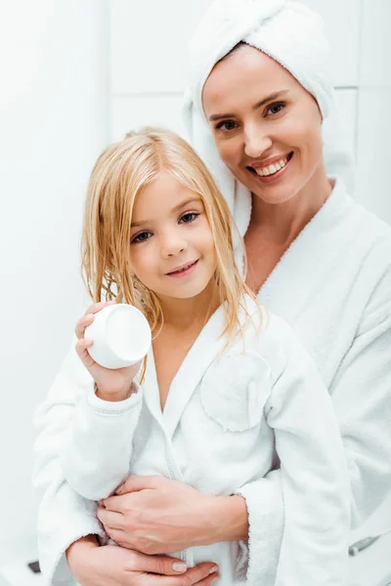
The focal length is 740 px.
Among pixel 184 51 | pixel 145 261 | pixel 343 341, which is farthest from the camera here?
pixel 184 51

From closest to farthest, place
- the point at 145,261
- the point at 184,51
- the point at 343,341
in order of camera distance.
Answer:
1. the point at 145,261
2. the point at 343,341
3. the point at 184,51

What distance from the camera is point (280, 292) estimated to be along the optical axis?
4.16ft

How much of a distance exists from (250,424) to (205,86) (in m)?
0.52

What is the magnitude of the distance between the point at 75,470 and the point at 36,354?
0.87m

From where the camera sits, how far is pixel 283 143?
45.7 inches

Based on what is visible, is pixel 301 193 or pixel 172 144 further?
pixel 301 193

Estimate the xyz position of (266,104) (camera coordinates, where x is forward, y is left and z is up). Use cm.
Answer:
(112, -11, 29)

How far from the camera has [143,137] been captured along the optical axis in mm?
1057

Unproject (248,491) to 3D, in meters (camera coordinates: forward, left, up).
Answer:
(1.01, -0.07, -0.27)

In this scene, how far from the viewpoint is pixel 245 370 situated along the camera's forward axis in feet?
3.35

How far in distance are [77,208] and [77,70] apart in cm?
33

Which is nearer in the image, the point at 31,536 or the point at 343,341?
the point at 343,341

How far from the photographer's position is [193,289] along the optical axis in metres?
1.02

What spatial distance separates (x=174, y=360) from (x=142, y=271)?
0.51 ft

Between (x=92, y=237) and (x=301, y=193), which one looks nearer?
(x=92, y=237)

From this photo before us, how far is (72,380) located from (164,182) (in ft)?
1.30

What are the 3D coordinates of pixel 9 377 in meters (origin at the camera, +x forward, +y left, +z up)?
(1.81, 0.46, -0.21)

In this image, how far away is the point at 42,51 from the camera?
1.73 meters

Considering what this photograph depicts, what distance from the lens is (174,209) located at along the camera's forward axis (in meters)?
1.00

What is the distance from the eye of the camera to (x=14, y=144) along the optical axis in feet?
5.68

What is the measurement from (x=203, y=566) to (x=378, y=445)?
0.34 meters

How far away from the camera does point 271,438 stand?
1058 mm
